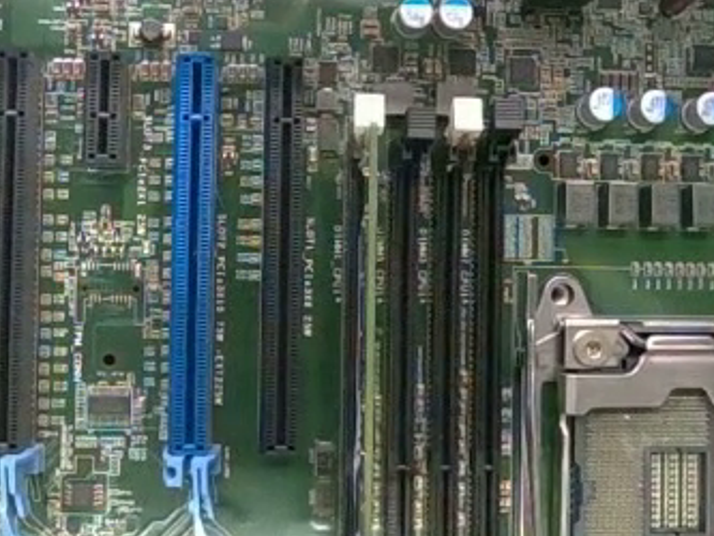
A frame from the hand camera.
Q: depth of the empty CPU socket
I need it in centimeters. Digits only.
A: 20.5
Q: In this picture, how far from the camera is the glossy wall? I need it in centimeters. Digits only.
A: no glossy wall visible
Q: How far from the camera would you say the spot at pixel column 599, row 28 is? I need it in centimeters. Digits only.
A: 20.9
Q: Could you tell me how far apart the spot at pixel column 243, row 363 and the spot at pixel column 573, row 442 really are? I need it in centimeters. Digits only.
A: 8.0
